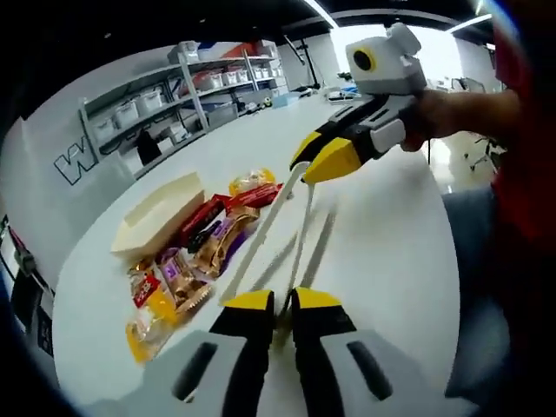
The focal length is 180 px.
Looking at this photo, what's the depth of the cream tray container at [161, 213]? (Unit: cm) Number only. 29.7
I'd like the distance from the camera to the spot at pixel [284, 321]. (Unit: cm) Number only. 10.9
What distance separates the white table at [391, 261] from the camera? (Unit: cm) Number only. 11.9
Kindly provide the distance between the white table at [391, 261] and the spot at pixel [340, 299]. (Unit: cm) Number only. 5.0
